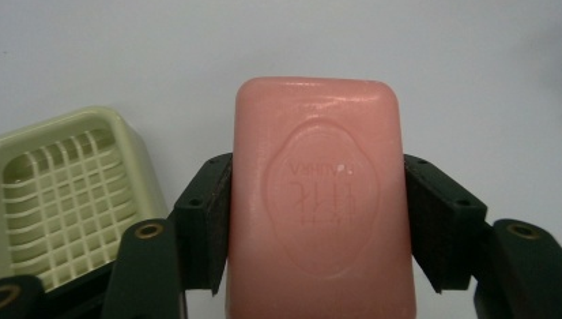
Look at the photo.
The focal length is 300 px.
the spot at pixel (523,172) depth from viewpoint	8.5in
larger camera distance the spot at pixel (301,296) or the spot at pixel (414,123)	The spot at pixel (414,123)
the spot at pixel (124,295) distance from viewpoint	1.9in
